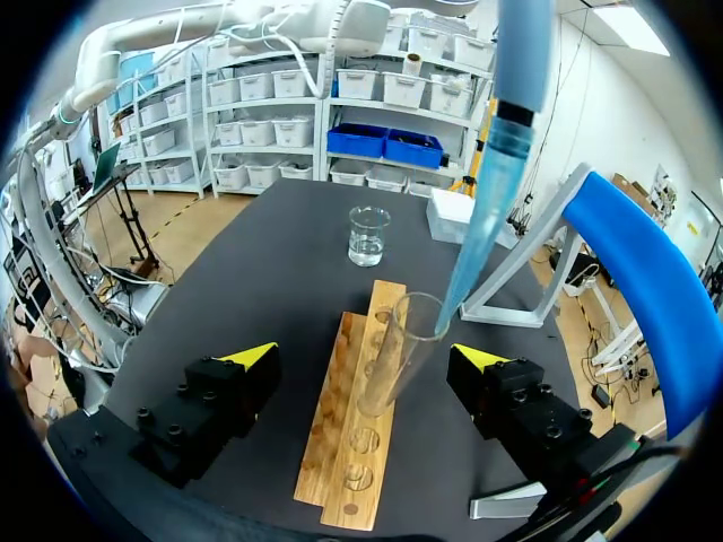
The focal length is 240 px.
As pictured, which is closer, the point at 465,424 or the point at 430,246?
the point at 465,424

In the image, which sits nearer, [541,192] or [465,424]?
[465,424]

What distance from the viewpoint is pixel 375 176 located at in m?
1.95

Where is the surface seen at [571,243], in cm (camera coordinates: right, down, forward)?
(26.6, -2.7, 22.4)

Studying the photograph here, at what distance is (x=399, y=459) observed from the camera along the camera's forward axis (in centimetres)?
18.4

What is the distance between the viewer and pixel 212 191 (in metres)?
2.19

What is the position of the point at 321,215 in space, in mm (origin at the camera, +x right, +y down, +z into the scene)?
(-100, -109, 517)

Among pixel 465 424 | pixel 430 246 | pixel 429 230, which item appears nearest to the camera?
pixel 465 424

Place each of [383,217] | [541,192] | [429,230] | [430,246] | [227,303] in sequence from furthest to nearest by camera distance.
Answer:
[541,192] → [429,230] → [430,246] → [383,217] → [227,303]

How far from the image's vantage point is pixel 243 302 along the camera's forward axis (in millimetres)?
317

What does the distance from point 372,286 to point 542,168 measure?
2.54m

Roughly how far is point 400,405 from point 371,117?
2.25 m

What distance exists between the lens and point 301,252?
414 millimetres

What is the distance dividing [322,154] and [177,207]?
5.613 ft

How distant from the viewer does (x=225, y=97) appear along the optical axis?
1.41m

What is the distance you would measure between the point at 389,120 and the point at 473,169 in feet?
3.11

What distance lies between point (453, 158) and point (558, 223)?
6.868ft

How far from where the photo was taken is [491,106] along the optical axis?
1.14m

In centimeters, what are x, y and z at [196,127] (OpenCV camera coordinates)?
(-199.4, -160.3, 190.7)

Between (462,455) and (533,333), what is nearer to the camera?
(462,455)

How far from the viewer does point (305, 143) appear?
1.70 meters

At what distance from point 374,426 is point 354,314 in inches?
6.74

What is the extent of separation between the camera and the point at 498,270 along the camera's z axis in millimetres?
283
